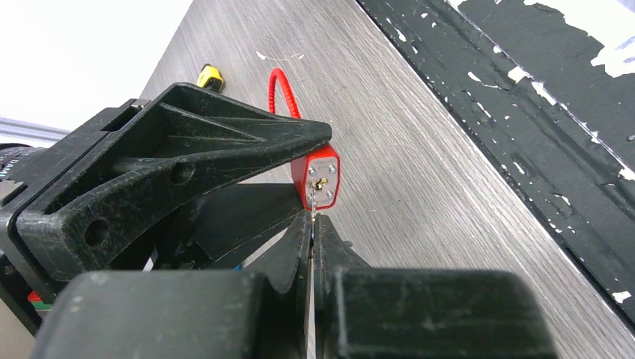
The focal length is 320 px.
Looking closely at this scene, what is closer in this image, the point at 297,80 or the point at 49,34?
the point at 297,80

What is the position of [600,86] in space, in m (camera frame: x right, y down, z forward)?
(0.203, -0.067, 0.230)

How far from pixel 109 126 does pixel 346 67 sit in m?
0.30

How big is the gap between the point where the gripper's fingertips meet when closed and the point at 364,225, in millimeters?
208

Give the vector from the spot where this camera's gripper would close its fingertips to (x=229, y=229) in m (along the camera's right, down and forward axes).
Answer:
(-0.040, 0.006, 0.010)

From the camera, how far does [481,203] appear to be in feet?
0.90

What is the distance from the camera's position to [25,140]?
2.454ft

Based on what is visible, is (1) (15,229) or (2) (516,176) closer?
(1) (15,229)

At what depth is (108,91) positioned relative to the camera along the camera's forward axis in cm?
76.6

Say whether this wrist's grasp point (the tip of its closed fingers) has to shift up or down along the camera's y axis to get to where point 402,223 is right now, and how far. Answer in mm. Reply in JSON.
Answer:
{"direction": "down", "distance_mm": 24}

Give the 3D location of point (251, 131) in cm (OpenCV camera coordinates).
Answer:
(-3.1, -2.3, 15.4)

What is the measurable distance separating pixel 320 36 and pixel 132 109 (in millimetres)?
323

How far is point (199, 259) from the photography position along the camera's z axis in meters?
0.14

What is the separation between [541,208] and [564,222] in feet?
0.06

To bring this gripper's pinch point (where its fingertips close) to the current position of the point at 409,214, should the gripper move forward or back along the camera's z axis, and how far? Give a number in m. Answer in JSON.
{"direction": "forward", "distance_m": 0.167}

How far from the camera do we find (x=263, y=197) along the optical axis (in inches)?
7.00

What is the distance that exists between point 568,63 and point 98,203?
310 millimetres

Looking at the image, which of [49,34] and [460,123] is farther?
[49,34]

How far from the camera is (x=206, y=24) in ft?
2.02

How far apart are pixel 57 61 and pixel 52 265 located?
2.608 feet

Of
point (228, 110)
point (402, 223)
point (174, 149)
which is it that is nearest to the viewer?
point (174, 149)

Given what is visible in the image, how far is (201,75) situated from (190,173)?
1.650ft

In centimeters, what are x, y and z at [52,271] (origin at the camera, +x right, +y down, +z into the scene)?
(-7.1, 2.4, 8.5)

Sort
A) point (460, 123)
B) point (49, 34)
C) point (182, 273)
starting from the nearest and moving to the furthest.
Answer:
1. point (182, 273)
2. point (460, 123)
3. point (49, 34)

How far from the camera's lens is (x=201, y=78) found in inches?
21.98

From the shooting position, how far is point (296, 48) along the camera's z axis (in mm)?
444

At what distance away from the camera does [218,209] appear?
0.558ft
